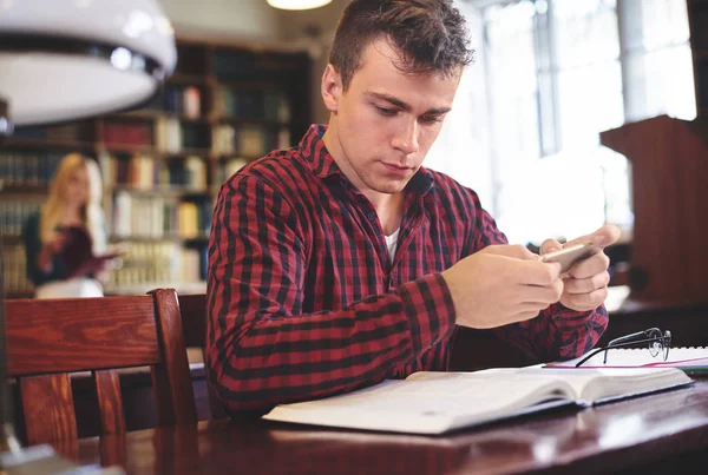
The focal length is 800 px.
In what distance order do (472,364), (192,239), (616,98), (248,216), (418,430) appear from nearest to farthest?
(418,430), (248,216), (472,364), (616,98), (192,239)

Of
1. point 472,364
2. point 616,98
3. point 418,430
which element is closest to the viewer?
point 418,430

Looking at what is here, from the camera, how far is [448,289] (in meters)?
0.94

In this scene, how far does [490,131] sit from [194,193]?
230 cm

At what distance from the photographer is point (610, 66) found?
16.5ft

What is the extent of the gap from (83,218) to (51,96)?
2.52 metres

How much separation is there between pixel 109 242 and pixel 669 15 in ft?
13.2

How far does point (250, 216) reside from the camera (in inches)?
44.8

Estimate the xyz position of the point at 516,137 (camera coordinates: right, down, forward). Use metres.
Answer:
(1.12, -0.69, 5.56)

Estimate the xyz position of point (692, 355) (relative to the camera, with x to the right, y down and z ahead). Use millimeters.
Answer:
(509, 178, 1212)

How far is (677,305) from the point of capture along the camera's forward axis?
2.06 m

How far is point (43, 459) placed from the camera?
0.62 meters

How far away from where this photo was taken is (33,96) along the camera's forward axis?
2.20 meters

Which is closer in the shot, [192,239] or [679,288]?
[679,288]

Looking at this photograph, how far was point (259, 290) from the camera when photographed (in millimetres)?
1041

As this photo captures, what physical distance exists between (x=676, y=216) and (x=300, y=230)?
5.78 ft

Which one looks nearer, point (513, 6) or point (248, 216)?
point (248, 216)

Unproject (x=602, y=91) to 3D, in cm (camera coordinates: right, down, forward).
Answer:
(157, -92, 507)

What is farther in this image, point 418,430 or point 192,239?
point 192,239

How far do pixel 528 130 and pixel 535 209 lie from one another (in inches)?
22.2

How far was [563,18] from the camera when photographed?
522 centimetres

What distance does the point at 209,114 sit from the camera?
621cm

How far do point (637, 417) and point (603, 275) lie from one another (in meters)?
0.44
